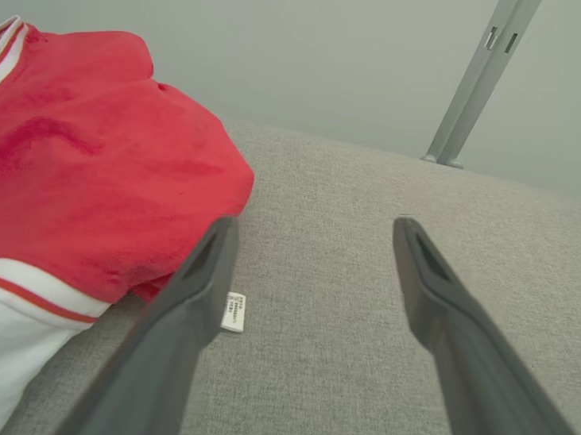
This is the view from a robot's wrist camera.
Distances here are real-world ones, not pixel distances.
**What distance separates pixel [362, 84] from pixel [506, 322]? Tell me briefly.**
Around 55.4cm, point to point.

**Depth to pixel [362, 84], please. Tell me briefly.**
About 71.1cm.

**Pixel [282, 287]: less than 49cm from camera? (yes/no)**
Yes.

**the depth at pixel [13, 112]? Tell me briefly.**
Somewhere near 21.8cm.

**What's the straight distance from pixel [507, 130] over to pixel [164, 101]? Tell me briefly.**
Roughly 74.5cm.

